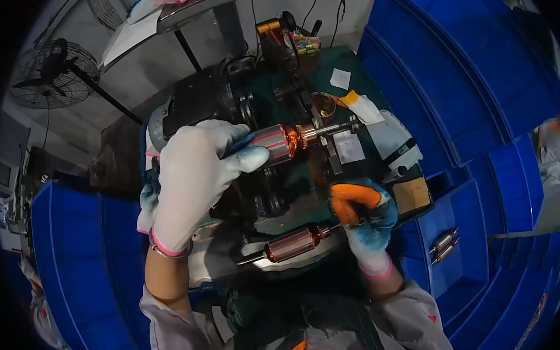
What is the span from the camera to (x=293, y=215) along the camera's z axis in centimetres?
38.8

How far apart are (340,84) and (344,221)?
0.406 meters

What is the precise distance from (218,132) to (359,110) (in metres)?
0.365

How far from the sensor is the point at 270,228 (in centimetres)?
39.3

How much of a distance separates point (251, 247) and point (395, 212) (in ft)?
0.988

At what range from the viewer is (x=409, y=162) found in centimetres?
38.9

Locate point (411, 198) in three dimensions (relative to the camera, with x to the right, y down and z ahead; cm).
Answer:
(29.6, 5.3, 36.2)

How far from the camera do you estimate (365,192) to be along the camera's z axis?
181 millimetres

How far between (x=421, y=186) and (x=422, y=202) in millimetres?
38

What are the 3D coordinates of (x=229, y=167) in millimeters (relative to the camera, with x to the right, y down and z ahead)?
(-48, -7, 182)

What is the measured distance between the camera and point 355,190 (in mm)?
183

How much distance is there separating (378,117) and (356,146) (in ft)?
0.367

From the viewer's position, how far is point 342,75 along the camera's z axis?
0.467 meters

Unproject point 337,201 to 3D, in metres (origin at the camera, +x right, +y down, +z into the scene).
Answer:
(0.058, 0.027, 0.190)

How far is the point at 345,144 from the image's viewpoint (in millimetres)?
388

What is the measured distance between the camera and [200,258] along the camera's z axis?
15.10 inches

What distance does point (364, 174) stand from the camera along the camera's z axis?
0.380 m

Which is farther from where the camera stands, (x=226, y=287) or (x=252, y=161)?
(x=226, y=287)

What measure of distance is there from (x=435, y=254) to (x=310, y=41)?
83.0 centimetres
